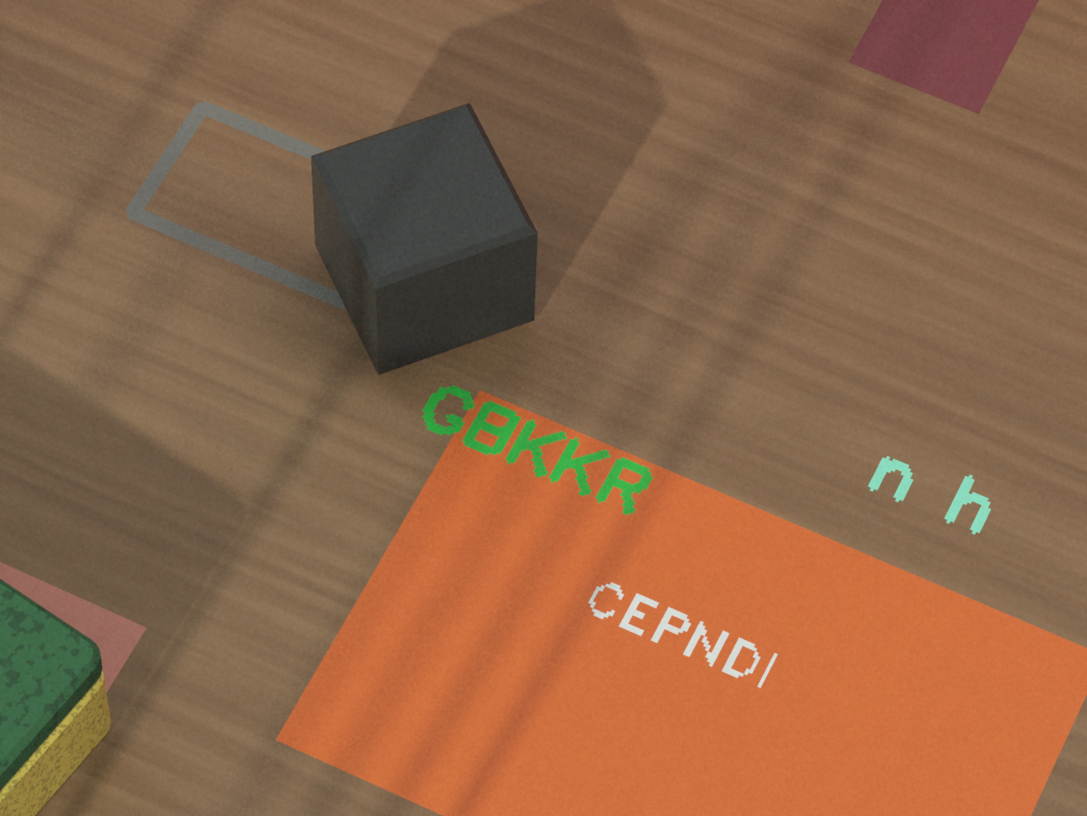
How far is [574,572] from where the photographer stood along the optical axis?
0.611 m

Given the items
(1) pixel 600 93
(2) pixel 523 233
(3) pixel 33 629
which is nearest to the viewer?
(3) pixel 33 629

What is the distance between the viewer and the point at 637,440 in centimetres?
62.4

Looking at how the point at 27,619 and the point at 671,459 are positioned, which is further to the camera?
the point at 671,459

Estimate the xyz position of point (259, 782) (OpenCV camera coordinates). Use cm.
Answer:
(-4.4, 5.7, 59.0)

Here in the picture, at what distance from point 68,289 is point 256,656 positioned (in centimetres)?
7.6

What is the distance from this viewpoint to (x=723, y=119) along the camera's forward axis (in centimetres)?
65.8

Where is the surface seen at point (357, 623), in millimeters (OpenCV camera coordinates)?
(-29, 34, 605)

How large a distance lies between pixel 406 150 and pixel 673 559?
3.10 inches

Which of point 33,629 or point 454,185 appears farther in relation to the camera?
point 454,185

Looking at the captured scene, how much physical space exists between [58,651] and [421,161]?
0.103 m

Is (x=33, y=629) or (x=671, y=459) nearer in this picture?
(x=33, y=629)

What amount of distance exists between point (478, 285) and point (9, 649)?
0.100 m

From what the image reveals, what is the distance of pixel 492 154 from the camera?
619 millimetres

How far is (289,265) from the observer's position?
64.0 centimetres

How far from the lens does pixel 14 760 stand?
0.564 m

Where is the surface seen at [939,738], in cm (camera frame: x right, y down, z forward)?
(6.2, 5.1, 59.7)

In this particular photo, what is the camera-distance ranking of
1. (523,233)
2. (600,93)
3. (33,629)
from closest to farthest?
1. (33,629)
2. (523,233)
3. (600,93)

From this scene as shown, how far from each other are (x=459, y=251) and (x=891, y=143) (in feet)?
0.292

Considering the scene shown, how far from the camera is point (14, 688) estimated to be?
570 millimetres

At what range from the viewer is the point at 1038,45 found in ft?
2.192

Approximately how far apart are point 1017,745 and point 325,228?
140 mm

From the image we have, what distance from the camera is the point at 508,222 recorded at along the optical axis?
61.2 cm
